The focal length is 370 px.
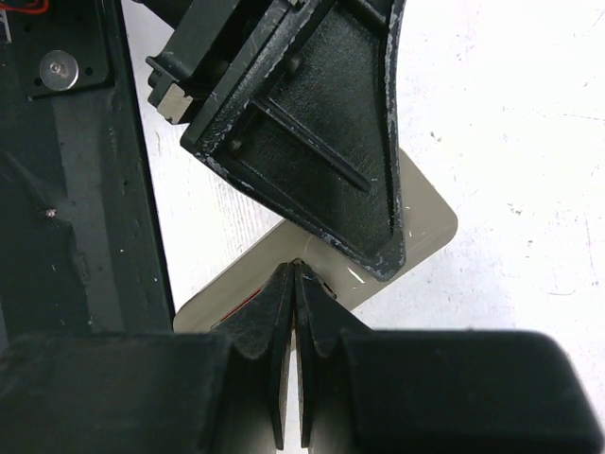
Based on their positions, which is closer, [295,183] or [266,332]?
[266,332]

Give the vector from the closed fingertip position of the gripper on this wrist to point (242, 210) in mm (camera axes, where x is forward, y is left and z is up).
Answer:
(131, 41, 30)

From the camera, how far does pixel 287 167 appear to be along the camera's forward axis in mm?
122

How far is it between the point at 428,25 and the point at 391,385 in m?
0.299

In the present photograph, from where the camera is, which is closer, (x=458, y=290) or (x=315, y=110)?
(x=315, y=110)

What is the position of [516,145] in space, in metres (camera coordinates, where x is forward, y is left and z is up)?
(0.270, -0.158, 0.059)

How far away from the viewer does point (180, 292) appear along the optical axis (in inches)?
11.21

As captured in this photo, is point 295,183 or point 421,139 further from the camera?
point 421,139

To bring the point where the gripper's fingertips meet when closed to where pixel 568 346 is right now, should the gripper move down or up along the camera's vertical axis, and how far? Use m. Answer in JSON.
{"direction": "down", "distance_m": 0.071}

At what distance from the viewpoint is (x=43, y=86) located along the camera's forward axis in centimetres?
27.7

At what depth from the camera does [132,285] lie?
0.937 ft

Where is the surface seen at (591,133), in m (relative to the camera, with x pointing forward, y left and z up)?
(0.267, -0.211, 0.067)

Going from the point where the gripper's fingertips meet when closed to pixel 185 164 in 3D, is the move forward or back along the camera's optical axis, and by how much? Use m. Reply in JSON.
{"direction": "forward", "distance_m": 0.132}

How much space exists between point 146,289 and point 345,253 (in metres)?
0.208

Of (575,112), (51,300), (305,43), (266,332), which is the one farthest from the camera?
(51,300)

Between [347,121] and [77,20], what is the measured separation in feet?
0.877

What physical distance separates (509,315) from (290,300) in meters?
0.227

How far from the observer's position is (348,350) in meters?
0.038

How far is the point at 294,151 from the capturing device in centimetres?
12.0

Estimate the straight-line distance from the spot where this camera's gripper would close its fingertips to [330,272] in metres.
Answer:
0.015

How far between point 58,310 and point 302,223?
0.259 meters

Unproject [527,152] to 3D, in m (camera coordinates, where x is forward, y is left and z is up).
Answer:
(0.269, -0.165, 0.053)

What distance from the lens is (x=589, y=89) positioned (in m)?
0.266

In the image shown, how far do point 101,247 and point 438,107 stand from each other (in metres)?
0.275

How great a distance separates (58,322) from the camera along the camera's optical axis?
0.288m

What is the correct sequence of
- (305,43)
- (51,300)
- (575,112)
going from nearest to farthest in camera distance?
1. (305,43)
2. (575,112)
3. (51,300)

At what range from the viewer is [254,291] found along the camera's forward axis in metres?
0.157
